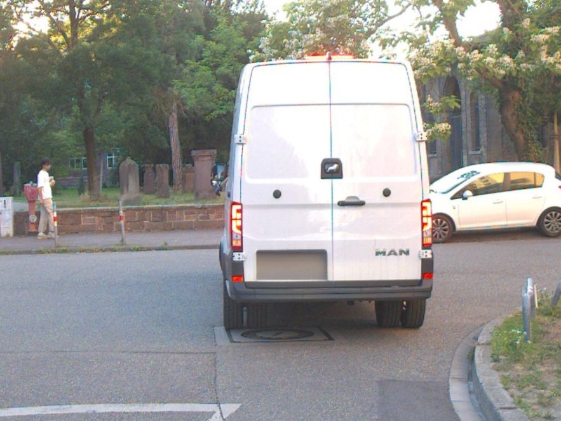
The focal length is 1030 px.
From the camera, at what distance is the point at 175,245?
22.5m

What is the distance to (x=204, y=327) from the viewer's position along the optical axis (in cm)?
1062

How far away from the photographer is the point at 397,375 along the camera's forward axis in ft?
27.3

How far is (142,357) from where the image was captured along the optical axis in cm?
904

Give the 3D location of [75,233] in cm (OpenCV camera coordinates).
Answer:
(-518, 57, 2567)

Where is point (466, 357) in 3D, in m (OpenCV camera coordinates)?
(1.61, 1.22, 9.10)

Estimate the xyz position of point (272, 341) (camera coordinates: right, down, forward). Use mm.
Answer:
(-82, 1180, 9738)

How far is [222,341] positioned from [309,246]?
4.07 feet

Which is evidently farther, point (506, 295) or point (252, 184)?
point (506, 295)

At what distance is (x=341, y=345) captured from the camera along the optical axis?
9.38m

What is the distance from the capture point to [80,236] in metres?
24.9

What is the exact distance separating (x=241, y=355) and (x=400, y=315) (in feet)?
7.04

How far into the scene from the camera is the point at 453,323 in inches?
429

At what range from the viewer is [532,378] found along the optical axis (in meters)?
7.52

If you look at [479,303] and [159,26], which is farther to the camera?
[159,26]

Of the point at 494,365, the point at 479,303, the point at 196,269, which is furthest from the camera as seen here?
the point at 196,269

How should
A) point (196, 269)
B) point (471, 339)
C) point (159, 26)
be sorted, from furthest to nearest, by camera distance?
point (159, 26) → point (196, 269) → point (471, 339)

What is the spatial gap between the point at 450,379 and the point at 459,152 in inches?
1501

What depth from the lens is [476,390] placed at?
25.6 feet

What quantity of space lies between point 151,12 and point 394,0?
22.3 metres

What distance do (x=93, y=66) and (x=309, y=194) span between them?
31992 mm

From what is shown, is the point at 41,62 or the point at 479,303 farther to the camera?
the point at 41,62

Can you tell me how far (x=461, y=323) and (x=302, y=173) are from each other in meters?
2.64
